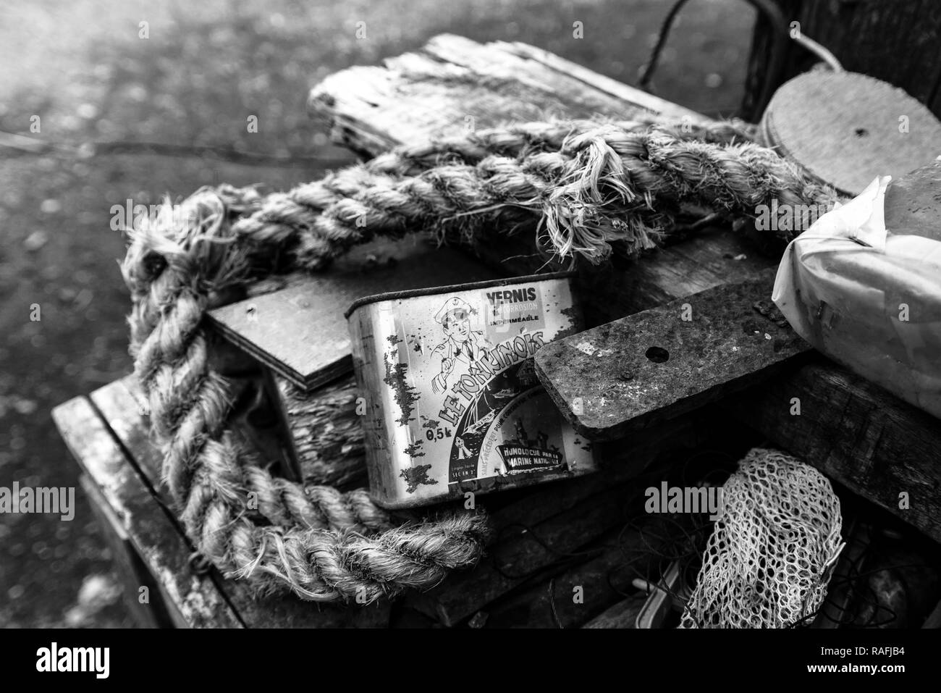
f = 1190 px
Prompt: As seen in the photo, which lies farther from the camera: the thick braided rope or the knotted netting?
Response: thick braided rope

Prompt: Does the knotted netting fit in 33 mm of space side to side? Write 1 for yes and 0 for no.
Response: 0

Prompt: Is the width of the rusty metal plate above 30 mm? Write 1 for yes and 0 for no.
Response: 1

